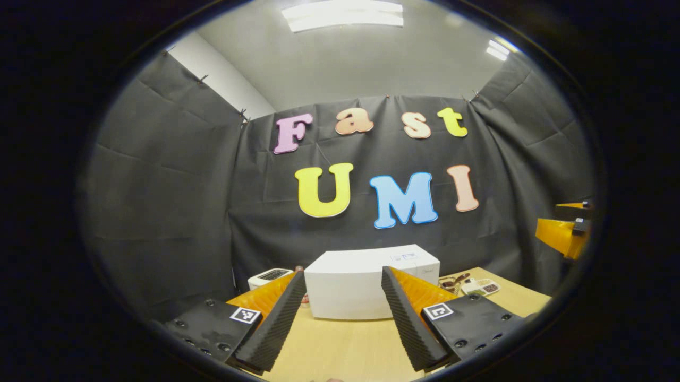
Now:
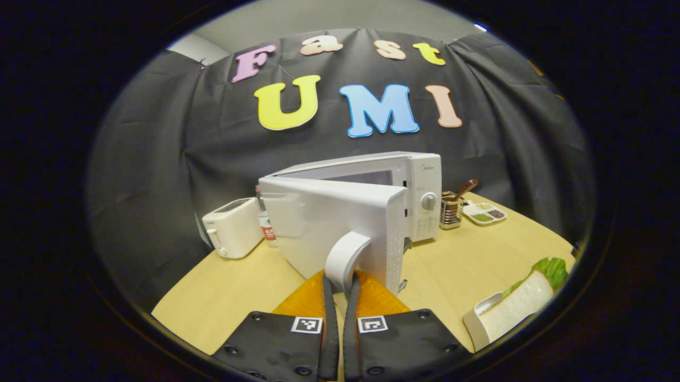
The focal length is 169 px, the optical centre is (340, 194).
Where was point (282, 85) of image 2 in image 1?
[320, 170]
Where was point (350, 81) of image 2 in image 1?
[380, 170]
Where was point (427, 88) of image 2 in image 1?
[448, 170]
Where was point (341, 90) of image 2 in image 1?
[371, 182]
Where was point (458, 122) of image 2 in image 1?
[474, 204]
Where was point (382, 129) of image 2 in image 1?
[404, 221]
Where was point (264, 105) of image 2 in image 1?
[303, 190]
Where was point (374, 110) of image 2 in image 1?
[398, 203]
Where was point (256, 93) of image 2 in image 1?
[296, 174]
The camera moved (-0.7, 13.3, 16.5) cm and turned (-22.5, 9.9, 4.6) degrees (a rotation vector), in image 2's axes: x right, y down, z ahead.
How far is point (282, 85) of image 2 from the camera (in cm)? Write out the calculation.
In image 1: (320, 170)
Lens distortion: too large to triangulate
Estimated depth ≈ 65.6 cm
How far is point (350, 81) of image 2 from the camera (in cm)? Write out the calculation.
In image 1: (380, 170)
Lens distortion: too large to triangulate
Estimated depth ≈ 67.6 cm
